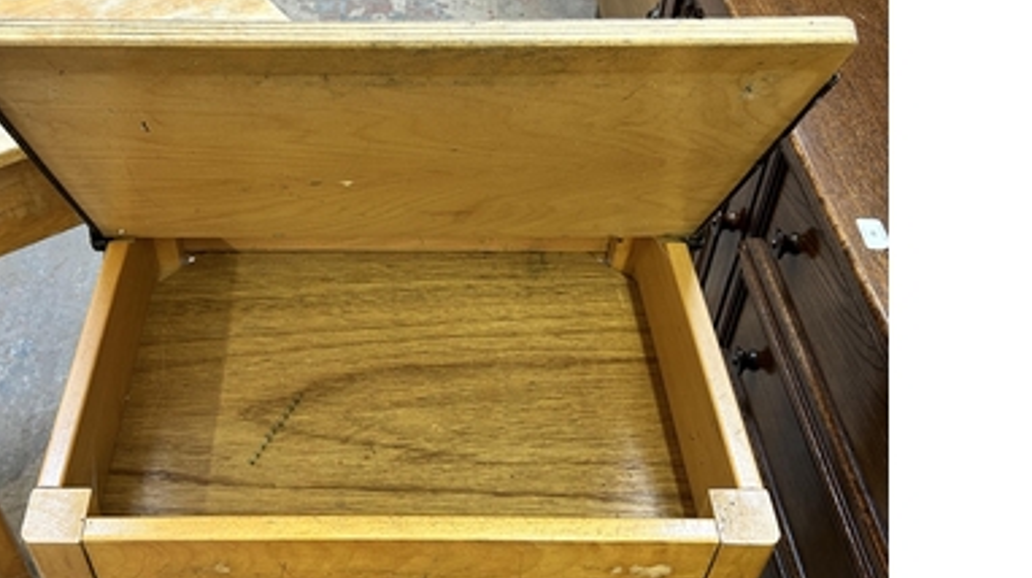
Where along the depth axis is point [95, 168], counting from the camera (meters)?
1.110 m
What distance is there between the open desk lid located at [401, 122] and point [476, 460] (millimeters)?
317 mm
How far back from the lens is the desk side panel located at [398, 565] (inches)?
40.8 in
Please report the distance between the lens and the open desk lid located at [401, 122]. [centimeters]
104.1 cm
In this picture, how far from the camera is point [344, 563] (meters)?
1.034 m
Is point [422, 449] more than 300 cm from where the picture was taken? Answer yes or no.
no
